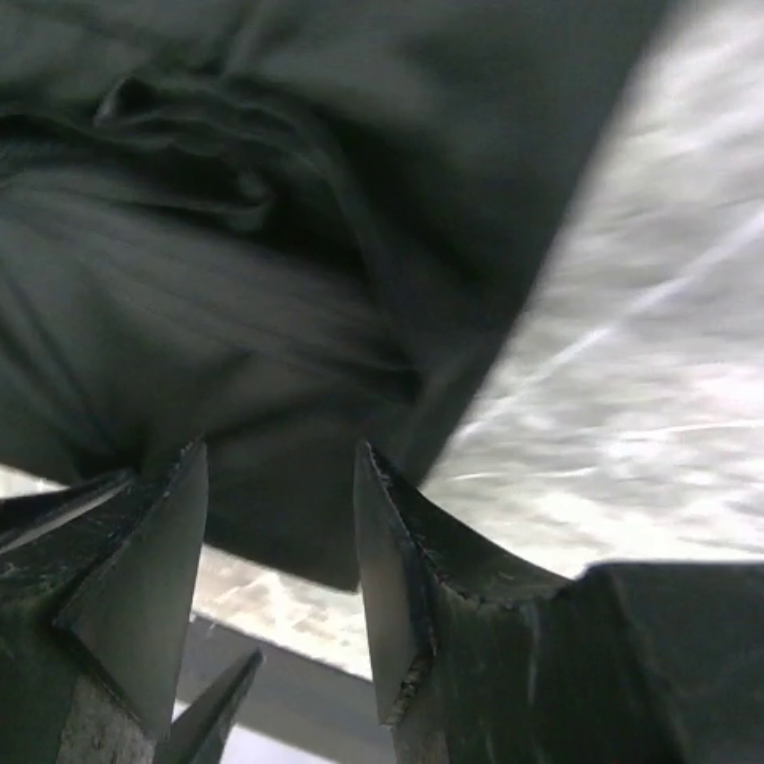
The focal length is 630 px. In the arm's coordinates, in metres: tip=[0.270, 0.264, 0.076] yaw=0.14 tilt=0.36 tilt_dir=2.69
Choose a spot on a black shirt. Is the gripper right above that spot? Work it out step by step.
Black shirt: at (257, 319)
Spot straight below the gripper: (337, 336)
Error right in the picture ~ -0.025 m
Error up in the picture ~ 0.002 m
Picture right, in the arm's axes = (cos(yaw), sin(yaw)) = (cos(0.14), sin(0.14)) = (0.990, 0.140)
Picture up, in the arm's axes = (-sin(yaw), cos(yaw)) = (-0.140, 0.990)
Move = error right * picture right + error up * picture up = -0.025 * (0.990, 0.140) + 0.002 * (-0.140, 0.990) = (-0.025, -0.002) m
New position = tip + move = (0.270, 0.264) + (-0.025, -0.002) = (0.245, 0.262) m
Distance to move = sqrt((-0.025)**2 + (-0.002)**2) = 0.025 m
Lined up (within 0.02 m)? 0.025 >= 0.02, so no
